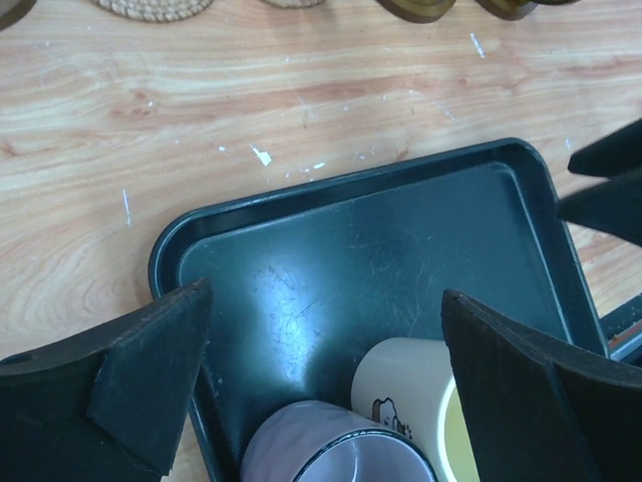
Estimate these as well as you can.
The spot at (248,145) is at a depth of 270 mm.
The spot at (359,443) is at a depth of 237 mm.
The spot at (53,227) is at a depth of 217 mm.
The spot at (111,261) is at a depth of 227 mm.
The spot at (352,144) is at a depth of 303 mm.
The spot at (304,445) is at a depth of 184 mm.
